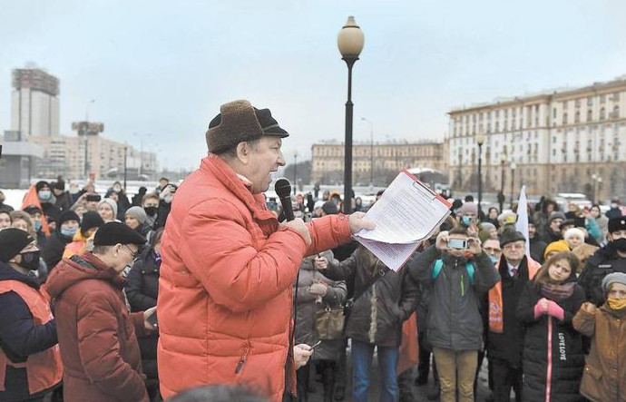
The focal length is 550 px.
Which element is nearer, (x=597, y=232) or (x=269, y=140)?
(x=269, y=140)

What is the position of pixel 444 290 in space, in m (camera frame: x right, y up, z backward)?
(1.34, -0.92, -5.62)

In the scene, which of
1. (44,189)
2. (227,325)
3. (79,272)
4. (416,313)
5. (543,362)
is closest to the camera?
(227,325)

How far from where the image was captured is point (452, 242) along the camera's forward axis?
212 inches

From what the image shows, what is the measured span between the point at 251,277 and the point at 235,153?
23.0 inches

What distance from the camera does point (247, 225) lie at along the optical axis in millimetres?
2209

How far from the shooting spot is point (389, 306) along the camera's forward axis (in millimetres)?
5707

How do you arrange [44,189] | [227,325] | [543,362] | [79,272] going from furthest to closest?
[44,189], [543,362], [79,272], [227,325]

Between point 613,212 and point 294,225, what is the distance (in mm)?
10436

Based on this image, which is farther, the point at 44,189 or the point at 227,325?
the point at 44,189

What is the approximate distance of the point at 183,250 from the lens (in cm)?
213

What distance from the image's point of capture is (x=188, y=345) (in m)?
2.19

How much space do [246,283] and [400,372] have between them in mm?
4713

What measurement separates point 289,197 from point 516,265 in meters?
3.90

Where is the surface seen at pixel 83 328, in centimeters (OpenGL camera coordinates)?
(-133, -74, -321)

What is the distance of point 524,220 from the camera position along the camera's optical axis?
7445 mm

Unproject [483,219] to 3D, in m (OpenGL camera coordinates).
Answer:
(5.28, -0.56, -17.09)

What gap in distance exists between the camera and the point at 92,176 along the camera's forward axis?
16.3 metres

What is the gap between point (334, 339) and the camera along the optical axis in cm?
616

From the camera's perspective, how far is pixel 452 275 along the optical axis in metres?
5.60

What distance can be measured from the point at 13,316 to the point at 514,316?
4.58 meters

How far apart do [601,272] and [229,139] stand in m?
4.91

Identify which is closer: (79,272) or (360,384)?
(79,272)
